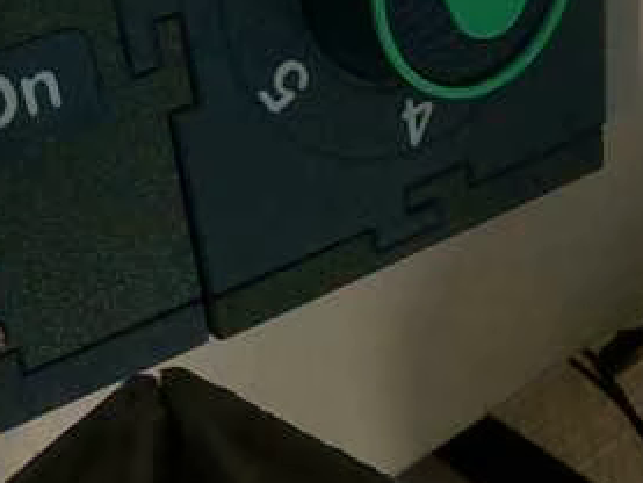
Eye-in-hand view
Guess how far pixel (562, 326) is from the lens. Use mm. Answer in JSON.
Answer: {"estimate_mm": 394}
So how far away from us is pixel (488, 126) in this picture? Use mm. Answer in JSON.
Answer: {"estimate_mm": 215}
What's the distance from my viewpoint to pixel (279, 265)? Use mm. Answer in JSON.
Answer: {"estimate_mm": 196}
